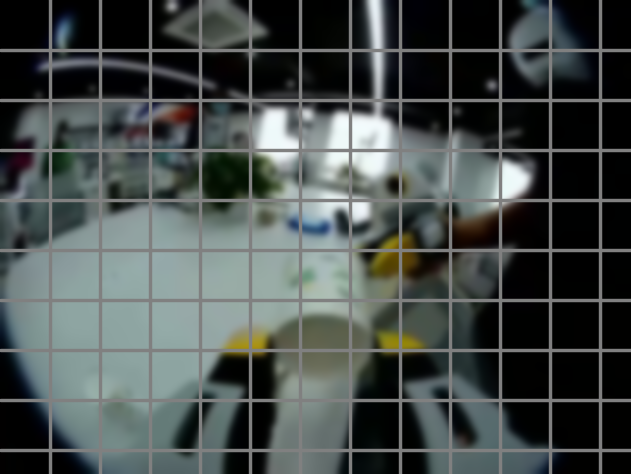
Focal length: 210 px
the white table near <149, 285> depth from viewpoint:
0.35 m
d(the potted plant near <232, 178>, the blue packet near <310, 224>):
0.36 m
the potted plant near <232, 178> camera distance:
0.68 m
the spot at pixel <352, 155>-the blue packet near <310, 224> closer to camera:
The blue packet near <310, 224>
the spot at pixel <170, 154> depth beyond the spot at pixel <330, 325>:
2.94 m
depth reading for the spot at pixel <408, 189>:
0.22 m
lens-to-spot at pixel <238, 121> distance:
5.51 m
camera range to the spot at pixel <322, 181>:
3.60 m
